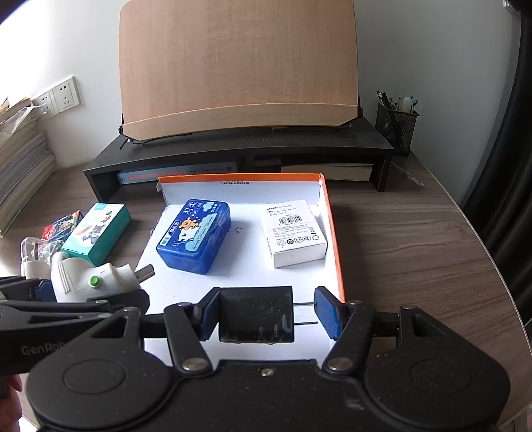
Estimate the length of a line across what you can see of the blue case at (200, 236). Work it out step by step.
Actual span ≈ 6.2 cm
Edge pixels: (172, 222), (220, 246)
Span in the image = √((220 - 172)² + (246 - 222)²) = 54 px
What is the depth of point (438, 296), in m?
0.222
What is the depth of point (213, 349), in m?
0.187
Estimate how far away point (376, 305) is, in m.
0.225
